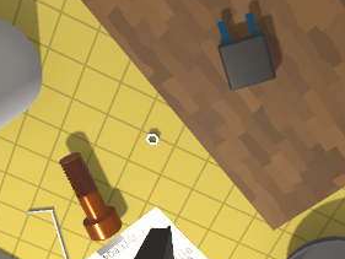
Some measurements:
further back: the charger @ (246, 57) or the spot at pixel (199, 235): The spot at pixel (199, 235).
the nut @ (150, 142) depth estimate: 420 mm.
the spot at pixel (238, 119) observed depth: 404 mm.
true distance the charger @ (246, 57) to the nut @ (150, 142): 113 mm.
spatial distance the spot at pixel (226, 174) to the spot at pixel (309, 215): 87 mm.
